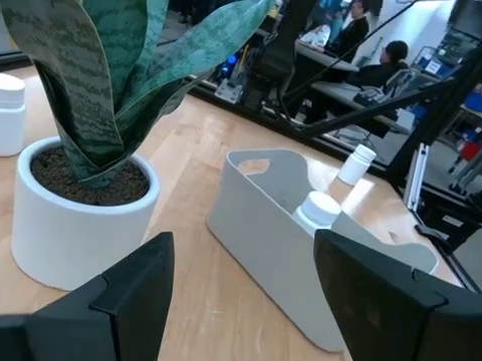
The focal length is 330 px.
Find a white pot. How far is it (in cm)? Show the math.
Position in the image: (74, 237)
Opposite edges: (14, 202), (144, 232)
Size in the image = sqrt((144 - 14)^2 + (232 - 202)^2) = 133 px
Physical size: about 8.7 cm
Depth = focal length * physical size / size in the image = 330 * 8.7 / 133 = 21.6 cm
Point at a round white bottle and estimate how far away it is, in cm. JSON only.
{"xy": [1, 86], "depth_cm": 29.0}
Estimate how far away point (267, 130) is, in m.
0.72
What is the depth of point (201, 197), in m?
0.40
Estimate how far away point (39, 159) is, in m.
0.22
